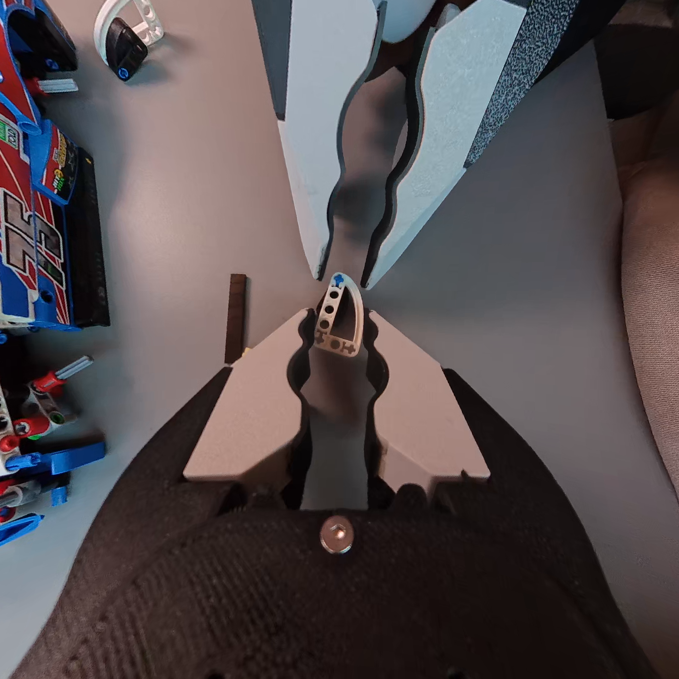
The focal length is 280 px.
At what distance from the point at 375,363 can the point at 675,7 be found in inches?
14.20

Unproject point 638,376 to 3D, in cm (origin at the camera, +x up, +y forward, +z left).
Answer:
(-2.0, 15.5, -16.2)

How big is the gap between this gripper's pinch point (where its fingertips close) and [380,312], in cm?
2.3

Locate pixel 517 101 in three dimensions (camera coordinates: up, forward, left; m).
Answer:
(0.080, 0.095, -0.059)

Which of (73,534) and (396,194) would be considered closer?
(396,194)

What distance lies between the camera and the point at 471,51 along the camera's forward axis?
8.7 cm

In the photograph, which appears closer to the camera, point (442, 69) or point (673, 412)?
point (442, 69)

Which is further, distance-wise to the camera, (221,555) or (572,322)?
(572,322)

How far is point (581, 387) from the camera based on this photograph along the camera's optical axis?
0.160 metres

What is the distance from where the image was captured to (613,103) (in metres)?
0.221

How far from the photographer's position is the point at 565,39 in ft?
0.574

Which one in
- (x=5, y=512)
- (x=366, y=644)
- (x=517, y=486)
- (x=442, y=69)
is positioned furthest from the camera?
(x=5, y=512)

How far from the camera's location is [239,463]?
65 millimetres

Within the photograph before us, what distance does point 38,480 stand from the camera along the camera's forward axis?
0.123 metres

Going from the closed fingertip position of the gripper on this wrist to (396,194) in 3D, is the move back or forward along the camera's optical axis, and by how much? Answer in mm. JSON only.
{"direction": "back", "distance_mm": 41}

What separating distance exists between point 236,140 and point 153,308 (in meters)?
0.108

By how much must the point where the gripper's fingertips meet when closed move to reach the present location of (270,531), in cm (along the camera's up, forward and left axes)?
(-4.8, -10.2, 1.2)

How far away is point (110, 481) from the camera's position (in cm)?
13.7

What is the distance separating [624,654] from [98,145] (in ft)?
0.858

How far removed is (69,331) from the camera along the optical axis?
0.143 metres

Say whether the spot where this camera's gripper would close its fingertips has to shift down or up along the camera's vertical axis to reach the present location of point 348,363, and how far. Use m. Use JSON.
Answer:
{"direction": "down", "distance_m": 0.027}

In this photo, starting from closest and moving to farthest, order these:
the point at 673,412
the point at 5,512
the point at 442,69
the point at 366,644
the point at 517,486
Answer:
the point at 366,644 → the point at 517,486 → the point at 442,69 → the point at 5,512 → the point at 673,412

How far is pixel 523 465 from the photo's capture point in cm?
6.6

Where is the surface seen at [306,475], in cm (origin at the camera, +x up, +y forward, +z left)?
(-6.8, 14.3, 1.7)

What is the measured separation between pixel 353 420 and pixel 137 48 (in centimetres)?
23.6

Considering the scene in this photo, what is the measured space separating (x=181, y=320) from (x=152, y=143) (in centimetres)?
10.5

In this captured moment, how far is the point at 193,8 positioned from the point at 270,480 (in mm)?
270
